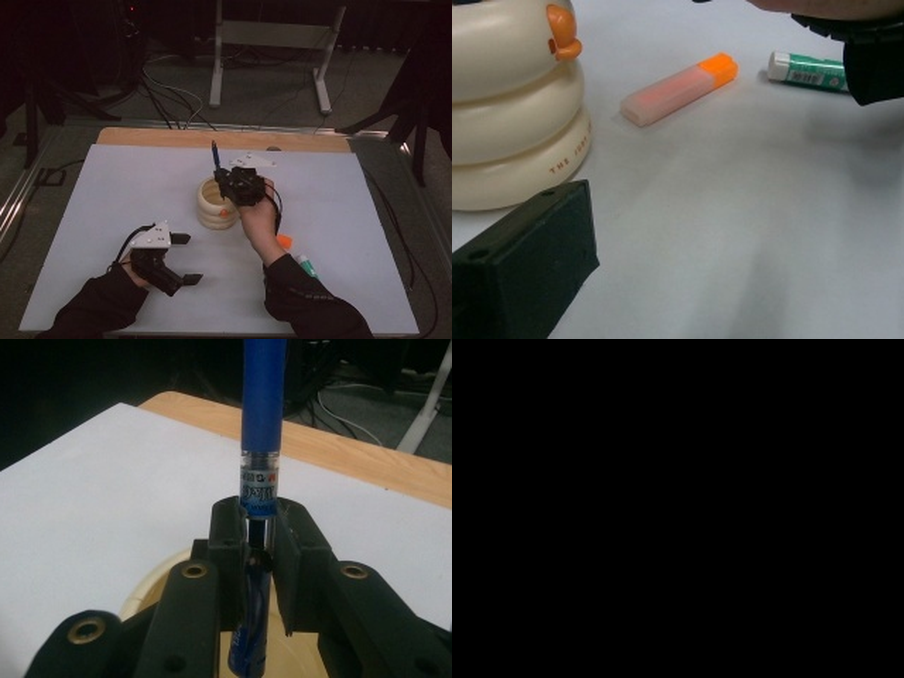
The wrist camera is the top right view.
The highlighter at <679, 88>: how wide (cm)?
2.6 cm
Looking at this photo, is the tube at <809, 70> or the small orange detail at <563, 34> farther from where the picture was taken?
The tube
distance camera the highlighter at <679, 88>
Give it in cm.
25.6 cm
